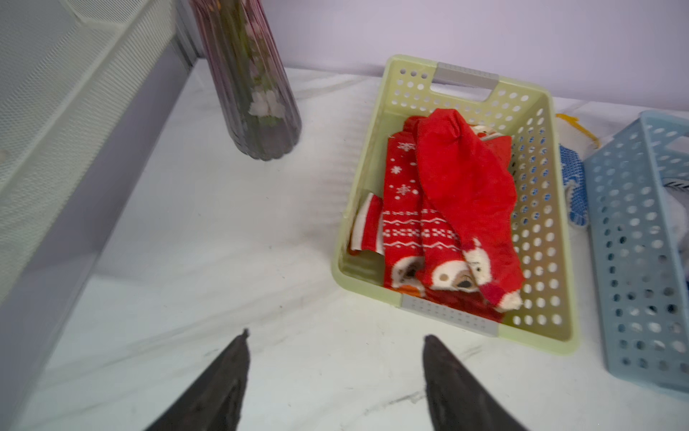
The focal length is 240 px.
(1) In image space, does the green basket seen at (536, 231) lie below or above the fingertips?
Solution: Above.
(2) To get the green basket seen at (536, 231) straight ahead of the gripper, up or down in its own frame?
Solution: Down.
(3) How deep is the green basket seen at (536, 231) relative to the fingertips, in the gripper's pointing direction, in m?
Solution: 0.163 m.
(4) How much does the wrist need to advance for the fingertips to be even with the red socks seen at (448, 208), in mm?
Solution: 168 mm.
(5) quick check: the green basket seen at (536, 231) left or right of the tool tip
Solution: Right.
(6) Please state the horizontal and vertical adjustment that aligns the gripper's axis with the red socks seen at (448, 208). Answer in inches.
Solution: Right by 4.6 in and down by 1.0 in.
